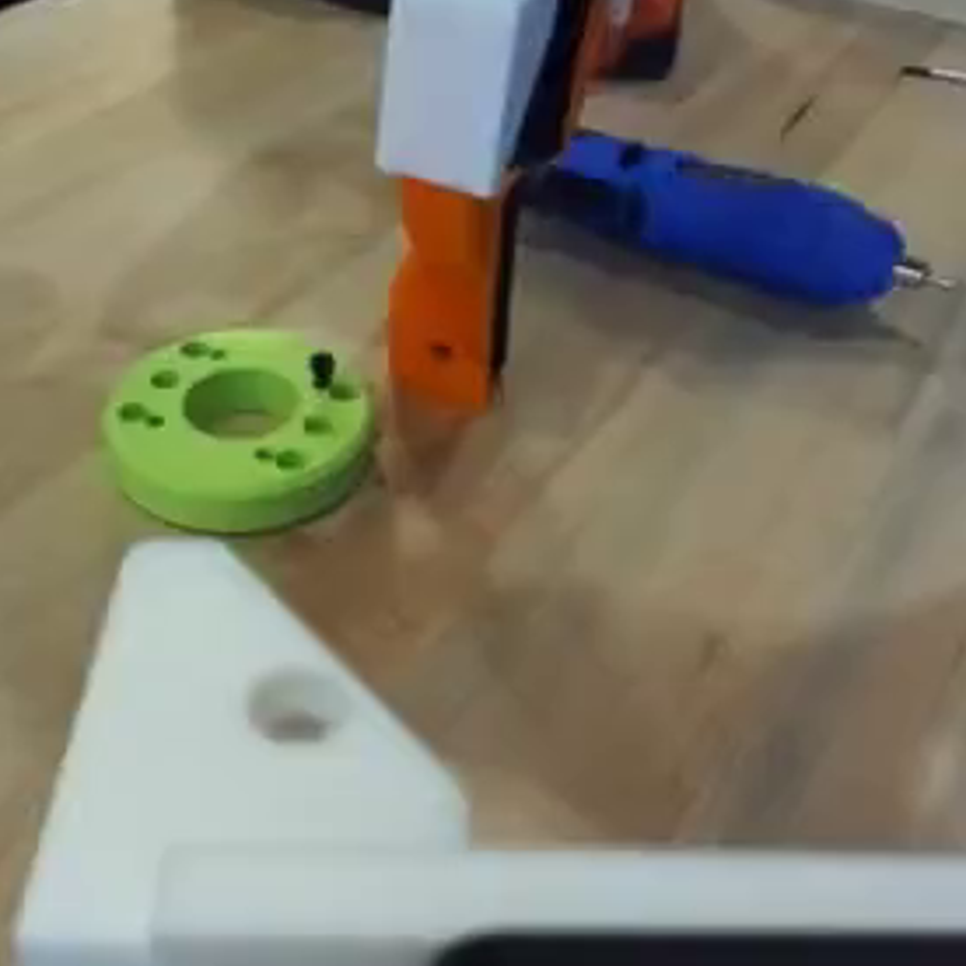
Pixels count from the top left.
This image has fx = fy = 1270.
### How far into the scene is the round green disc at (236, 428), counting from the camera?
The camera is 0.441 meters from the round green disc at (236, 428).

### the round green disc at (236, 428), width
Looks like 0.086 meters.

